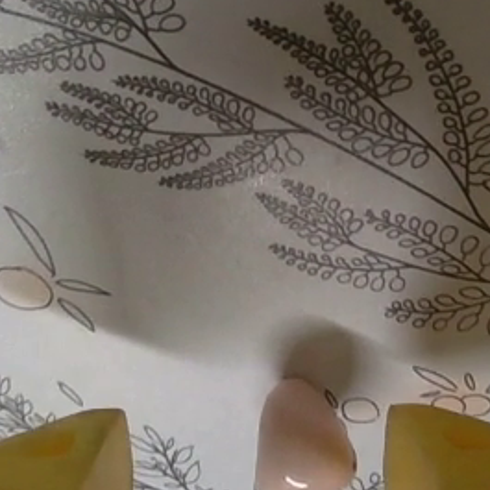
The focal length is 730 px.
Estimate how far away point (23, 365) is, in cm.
10.7
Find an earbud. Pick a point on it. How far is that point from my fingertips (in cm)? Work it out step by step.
Where the fingertips would meet: at (258, 439), depth ≈ 9.3 cm
Earbud: at (304, 446), depth ≈ 9.3 cm
Forward = object depth - fingertip depth = 9.3 - 9.3 = 0.0 cm
Right of the fingertips ≈ 0.6 cm
Down from the fingertips ≈ 0.1 cm
Total distance = sqrt(forward^2 + right^2 + down^2) = sqrt(0.0^2 + 0.6^2 + 0.1^2) = 0.6 cm
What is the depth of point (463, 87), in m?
0.078
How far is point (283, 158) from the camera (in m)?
0.084
